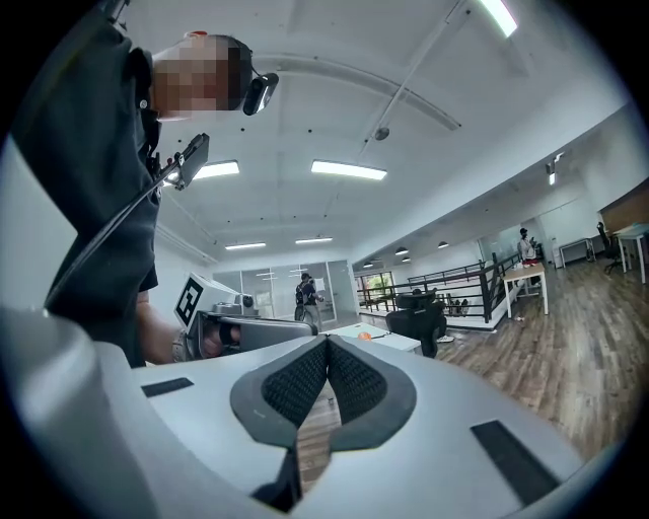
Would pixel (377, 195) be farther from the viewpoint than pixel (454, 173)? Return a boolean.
True
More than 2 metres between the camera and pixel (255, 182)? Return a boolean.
True
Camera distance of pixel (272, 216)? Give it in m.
4.33 metres.
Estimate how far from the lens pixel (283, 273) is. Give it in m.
5.27 metres.
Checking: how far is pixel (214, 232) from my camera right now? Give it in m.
4.32 metres.
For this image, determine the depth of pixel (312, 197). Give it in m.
3.80 metres.
